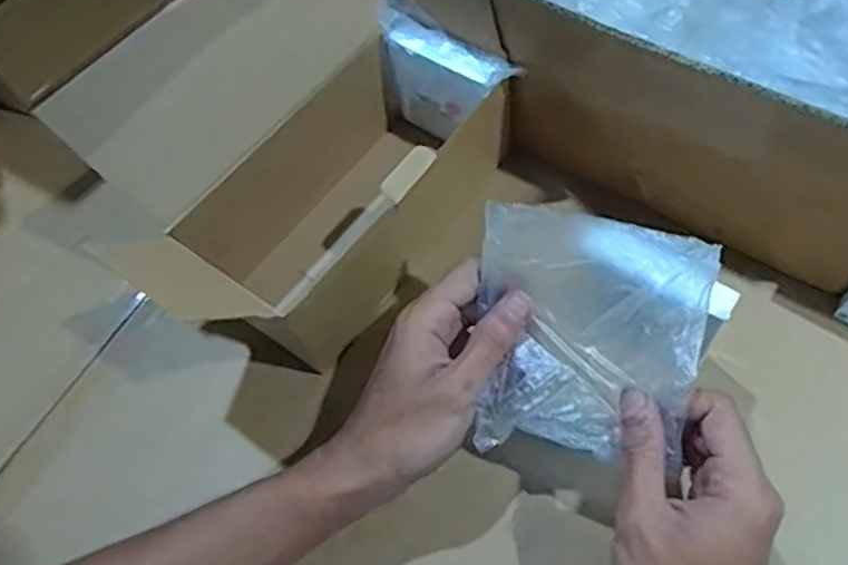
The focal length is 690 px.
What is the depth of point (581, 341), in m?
0.341
